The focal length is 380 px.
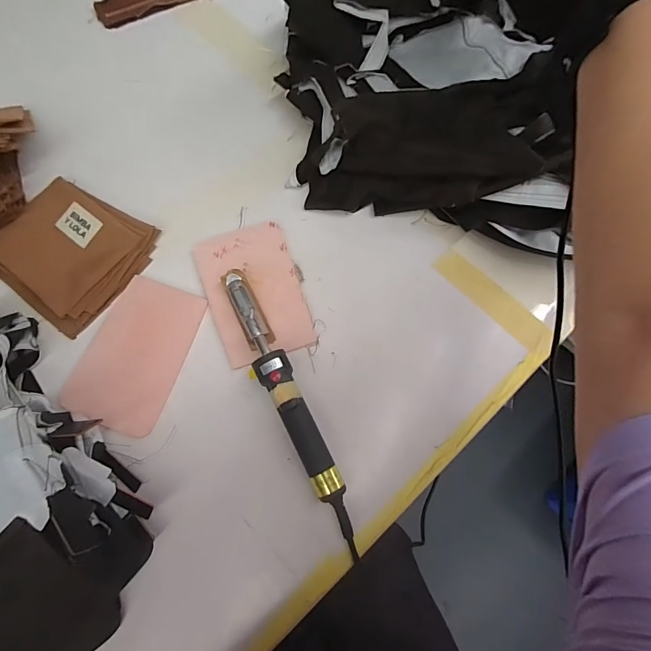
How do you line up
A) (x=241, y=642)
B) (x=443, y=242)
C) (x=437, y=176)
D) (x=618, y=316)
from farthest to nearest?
1. (x=443, y=242)
2. (x=437, y=176)
3. (x=241, y=642)
4. (x=618, y=316)

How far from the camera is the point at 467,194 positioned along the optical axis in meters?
0.472

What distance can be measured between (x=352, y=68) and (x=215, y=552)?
1.960 ft

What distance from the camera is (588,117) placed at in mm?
271

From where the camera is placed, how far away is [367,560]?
0.567 metres

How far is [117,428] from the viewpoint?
39.6 cm

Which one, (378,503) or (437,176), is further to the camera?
(437,176)

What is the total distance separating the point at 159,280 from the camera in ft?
1.526

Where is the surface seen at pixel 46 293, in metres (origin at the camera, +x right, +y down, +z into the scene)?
(-0.343, -0.039, 0.445)

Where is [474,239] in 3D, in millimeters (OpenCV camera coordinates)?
(192, -110, 508)

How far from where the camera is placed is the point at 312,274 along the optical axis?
1.575 feet

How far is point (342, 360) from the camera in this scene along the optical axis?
0.446 m

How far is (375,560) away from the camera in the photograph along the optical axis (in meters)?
0.569

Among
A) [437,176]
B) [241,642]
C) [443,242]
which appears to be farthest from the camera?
[443,242]

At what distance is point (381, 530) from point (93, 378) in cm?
35.9

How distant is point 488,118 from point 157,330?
46.7 centimetres

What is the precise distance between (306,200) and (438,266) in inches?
7.71

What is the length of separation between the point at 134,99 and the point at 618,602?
0.750 metres

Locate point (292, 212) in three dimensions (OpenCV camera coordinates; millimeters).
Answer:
(-45, -152, 515)

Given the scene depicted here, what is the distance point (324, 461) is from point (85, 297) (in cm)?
34.9

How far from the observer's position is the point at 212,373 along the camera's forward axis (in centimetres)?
42.9

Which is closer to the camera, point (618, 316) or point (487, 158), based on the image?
point (618, 316)
